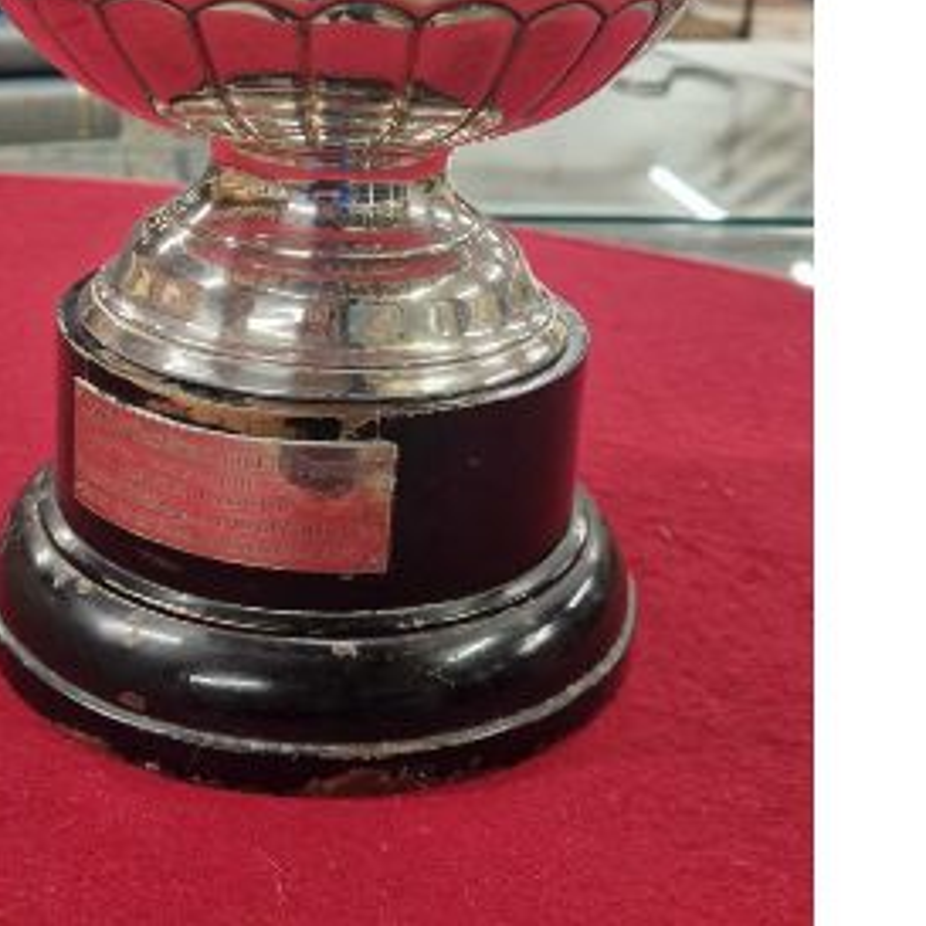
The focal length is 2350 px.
What's the depth of the engraved inscription in this frame? In centimetres, please. Reply in plain English.

Relative to the camera, the engraved inscription sits at a depth of 50.7 cm.

I'd like the distance from the camera to the trophy. In centimetres, please. Reply in plain English.

Measured from the camera, the trophy is 52.2 cm away.

How far apart, point to point, are the trophy foot located at column 303, row 666 and the trophy located at column 320, row 228? In centimetres, please. Reply in plain English.

Taking depth into account, the trophy foot located at column 303, row 666 and the trophy located at column 320, row 228 are 9.6 cm apart.

depth of the surface at column 547, row 629
In centimetres, please. Reply in plain English.

The scene depth at the surface at column 547, row 629 is 53.1 cm.

Next, the distance between the surface at column 547, row 629 and the engraved inscription located at column 235, row 490. In centimetres, please. Reply in plain English.

The straight-line distance between the surface at column 547, row 629 and the engraved inscription located at column 235, row 490 is 8.1 cm.

I want to know how far the surface at column 174, row 493 is from the surface at column 110, row 612. In centimetres, please. Reply in plain English.

The segment joining the surface at column 174, row 493 and the surface at column 110, row 612 has a length of 3.2 cm.

